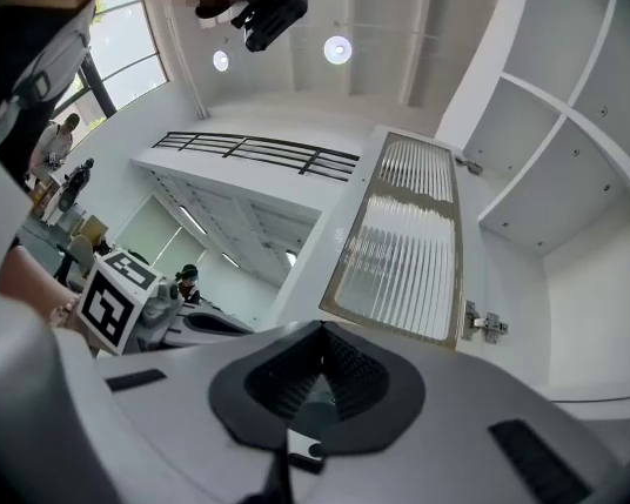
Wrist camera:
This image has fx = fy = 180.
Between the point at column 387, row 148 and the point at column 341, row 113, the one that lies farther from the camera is the point at column 341, row 113.
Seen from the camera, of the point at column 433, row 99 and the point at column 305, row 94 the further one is the point at column 305, row 94.
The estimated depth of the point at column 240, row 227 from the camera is 3.61 m.
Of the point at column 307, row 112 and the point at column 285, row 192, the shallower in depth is the point at column 285, row 192.
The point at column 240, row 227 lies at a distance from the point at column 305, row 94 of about 3.43 m.
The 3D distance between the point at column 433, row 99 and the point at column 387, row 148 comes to 4.28 m.
